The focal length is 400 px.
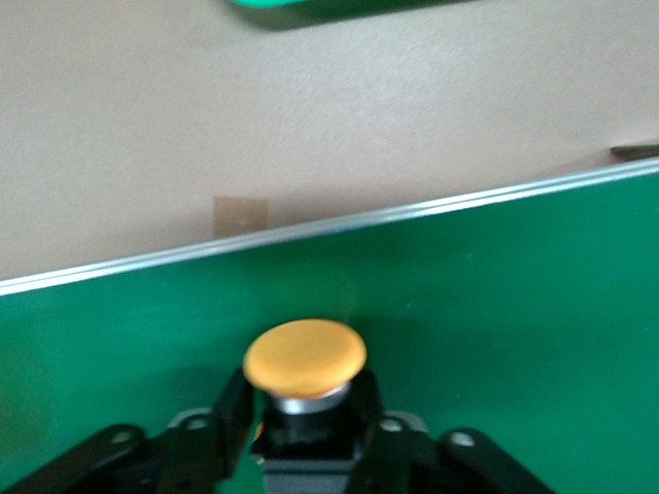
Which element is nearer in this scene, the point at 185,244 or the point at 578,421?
the point at 578,421

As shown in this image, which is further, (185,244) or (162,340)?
(185,244)

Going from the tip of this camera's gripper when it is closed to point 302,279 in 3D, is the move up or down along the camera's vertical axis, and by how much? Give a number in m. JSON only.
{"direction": "up", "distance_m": 0.049}

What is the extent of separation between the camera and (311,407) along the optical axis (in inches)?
4.97

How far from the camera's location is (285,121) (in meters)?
0.20

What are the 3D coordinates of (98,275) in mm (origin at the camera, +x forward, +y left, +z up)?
(146, 86, -10)

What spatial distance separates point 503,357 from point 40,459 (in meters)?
0.19

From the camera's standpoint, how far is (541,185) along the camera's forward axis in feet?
0.45

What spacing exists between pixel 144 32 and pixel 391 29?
4.72 inches

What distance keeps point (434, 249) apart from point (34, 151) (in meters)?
0.21

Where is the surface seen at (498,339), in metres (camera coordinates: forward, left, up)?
(0.144, -0.061, -0.033)

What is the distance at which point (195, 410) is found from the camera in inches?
6.14

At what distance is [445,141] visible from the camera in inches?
7.80

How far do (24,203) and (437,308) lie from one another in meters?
0.22

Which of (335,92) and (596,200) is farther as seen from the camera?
(335,92)

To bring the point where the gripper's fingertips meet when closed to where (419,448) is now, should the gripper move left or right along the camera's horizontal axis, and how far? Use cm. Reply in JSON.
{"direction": "right", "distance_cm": 3.5}

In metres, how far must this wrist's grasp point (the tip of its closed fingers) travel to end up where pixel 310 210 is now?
0.09

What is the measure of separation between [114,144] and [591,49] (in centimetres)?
23.9

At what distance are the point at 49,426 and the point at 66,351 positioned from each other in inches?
1.43

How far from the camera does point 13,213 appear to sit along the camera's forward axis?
217mm

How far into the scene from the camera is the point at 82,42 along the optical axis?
0.640 ft

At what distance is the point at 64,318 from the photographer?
15.0 cm

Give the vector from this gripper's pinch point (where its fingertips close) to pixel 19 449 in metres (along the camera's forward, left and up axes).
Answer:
(0.001, 0.119, -0.024)

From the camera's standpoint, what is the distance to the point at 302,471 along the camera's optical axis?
12.6cm

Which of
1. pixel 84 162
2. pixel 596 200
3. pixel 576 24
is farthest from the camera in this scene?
pixel 84 162

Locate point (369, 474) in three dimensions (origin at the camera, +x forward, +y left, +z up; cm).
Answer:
(8.9, -0.8, -5.1)

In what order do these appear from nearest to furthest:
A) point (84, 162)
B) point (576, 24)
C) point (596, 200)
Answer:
1. point (596, 200)
2. point (576, 24)
3. point (84, 162)
